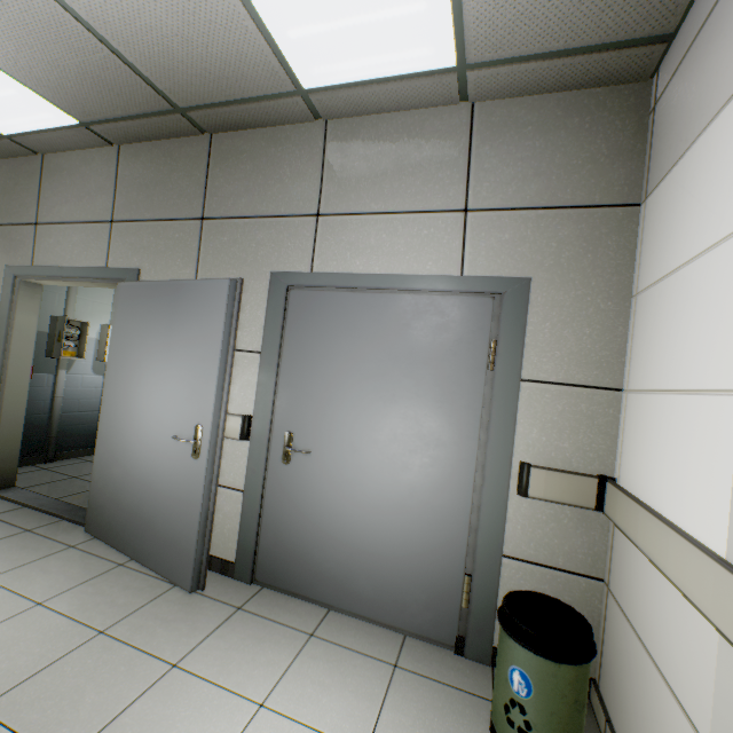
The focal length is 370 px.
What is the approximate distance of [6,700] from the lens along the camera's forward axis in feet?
5.04

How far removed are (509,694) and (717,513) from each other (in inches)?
44.9

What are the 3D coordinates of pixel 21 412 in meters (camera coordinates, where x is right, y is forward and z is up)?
(-3.43, 3.64, -0.46)

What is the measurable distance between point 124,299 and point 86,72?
1.49m

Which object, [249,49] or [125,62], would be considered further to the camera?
[125,62]

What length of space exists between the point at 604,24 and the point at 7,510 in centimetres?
533

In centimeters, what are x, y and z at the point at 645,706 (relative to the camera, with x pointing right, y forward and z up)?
(105, 138, -127)

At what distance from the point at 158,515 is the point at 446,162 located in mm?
3026

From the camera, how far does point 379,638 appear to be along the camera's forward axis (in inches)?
84.9

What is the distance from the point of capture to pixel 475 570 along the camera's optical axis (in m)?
2.09

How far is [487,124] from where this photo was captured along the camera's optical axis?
2248 millimetres

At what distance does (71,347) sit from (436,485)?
491 cm

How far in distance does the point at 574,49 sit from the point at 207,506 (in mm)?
3318

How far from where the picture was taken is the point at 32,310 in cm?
364

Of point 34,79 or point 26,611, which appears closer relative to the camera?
point 26,611

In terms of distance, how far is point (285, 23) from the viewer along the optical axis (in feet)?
6.23

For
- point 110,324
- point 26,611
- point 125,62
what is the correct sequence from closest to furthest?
point 26,611 → point 125,62 → point 110,324

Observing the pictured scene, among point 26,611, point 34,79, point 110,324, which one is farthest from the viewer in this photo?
point 110,324

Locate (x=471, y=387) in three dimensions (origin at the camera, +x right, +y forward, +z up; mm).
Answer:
(619, 2164, -125)

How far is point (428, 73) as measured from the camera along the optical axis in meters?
2.12

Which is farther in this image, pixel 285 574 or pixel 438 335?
pixel 285 574

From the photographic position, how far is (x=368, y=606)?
2.28 metres

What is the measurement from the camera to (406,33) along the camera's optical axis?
1880 millimetres
